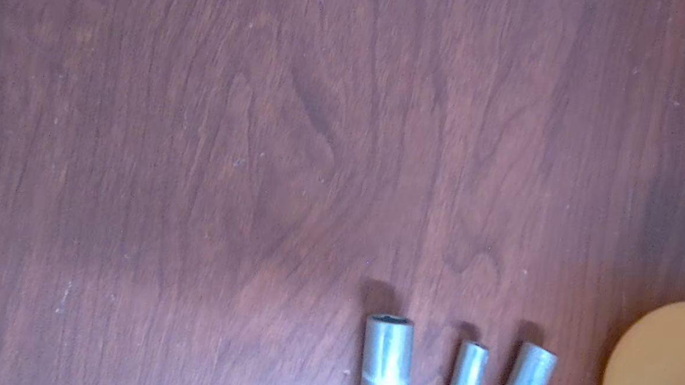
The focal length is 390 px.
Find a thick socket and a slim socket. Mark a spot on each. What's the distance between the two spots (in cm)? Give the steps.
Thick socket: pixel (389, 333), depth ≈ 15.7 cm
Slim socket: pixel (471, 355), depth ≈ 17.0 cm
Gap in the image plane ≈ 3.9 cm
Depth gap = 17.0 - 15.7 = 1.3 cm
Distance = √(gap in the image plane² + depth gap²) = √(3.9² + 1.3²) = 4.1 cm
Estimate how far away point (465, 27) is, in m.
0.172
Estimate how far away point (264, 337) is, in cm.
16.9
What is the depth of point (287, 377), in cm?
17.1
